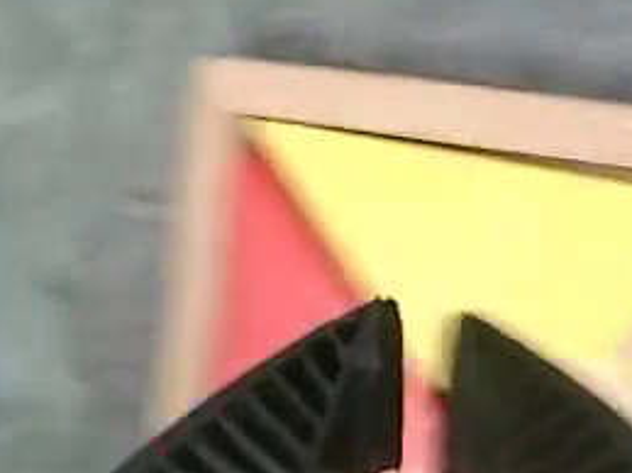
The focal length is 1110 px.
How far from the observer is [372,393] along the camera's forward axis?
4.57 inches

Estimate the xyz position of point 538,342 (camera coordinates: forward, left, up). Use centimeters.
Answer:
(20.0, -4.0, -1.9)

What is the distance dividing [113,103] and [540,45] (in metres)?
0.093

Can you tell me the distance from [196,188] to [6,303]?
0.195ft

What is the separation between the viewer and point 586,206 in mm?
192

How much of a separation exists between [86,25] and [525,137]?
10.1 centimetres

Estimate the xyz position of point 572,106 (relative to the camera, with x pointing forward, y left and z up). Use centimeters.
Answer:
(19.2, -4.5, 2.3)

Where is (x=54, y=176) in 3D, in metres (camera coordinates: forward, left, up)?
(0.251, 0.057, 0.013)

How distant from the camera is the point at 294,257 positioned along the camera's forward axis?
0.714ft

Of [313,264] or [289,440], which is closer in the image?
[289,440]

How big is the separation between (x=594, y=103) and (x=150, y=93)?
0.310 ft

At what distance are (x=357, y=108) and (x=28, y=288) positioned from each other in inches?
3.64

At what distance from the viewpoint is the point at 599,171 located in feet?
0.634

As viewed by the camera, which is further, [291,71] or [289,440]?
[291,71]

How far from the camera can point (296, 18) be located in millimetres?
219

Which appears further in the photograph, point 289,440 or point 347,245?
point 347,245

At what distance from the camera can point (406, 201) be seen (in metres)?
0.206

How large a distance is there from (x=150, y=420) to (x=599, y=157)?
11.4cm

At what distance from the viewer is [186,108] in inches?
9.08

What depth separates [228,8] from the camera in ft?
0.735

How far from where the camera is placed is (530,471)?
4.08 inches
